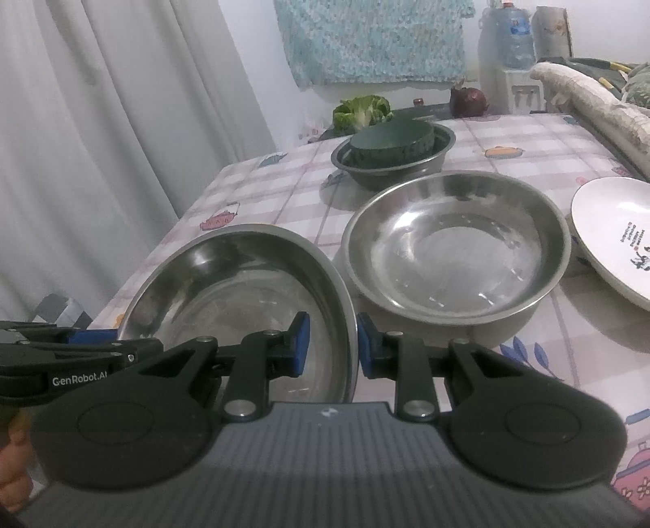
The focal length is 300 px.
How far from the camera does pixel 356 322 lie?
129mm

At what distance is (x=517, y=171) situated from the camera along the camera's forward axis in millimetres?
326

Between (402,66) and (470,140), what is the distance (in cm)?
173.2

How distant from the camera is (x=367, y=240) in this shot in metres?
0.282

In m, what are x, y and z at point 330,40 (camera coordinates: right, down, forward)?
(0.008, -1.437, 1.747)

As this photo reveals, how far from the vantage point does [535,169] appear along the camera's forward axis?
31.9cm

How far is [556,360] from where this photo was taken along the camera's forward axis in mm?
148

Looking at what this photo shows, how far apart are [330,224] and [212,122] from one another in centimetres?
162.3

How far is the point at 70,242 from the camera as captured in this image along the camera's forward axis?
0.880 metres

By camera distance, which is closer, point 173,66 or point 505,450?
point 505,450

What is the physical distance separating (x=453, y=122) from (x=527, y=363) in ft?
1.617

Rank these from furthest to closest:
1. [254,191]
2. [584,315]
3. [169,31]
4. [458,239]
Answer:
[169,31]
[254,191]
[458,239]
[584,315]

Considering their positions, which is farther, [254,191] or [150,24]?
[150,24]

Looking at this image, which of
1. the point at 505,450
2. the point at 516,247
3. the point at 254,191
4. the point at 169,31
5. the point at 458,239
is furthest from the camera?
the point at 169,31

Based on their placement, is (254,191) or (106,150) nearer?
(254,191)

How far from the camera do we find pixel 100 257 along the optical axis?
101.2 cm

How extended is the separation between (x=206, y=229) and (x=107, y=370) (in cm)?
35.9

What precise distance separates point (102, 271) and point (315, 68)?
6.148 ft

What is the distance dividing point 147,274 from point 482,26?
2.210 meters

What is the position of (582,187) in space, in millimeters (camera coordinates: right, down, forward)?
(247, -59, 215)

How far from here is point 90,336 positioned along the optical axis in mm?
139

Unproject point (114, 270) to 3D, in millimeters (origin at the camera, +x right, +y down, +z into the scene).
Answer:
(-935, 103, 1074)

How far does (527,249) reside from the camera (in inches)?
9.02
